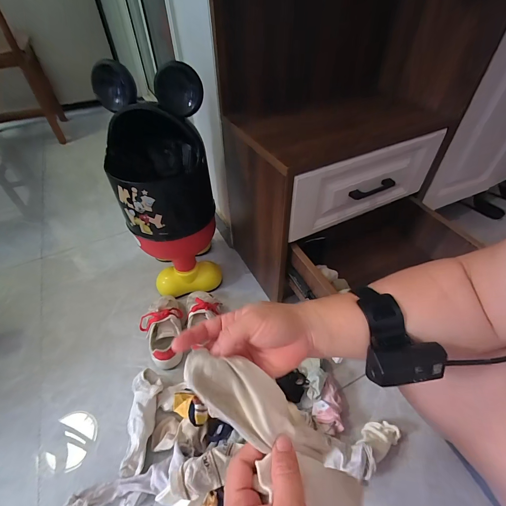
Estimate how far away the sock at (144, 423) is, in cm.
59.1
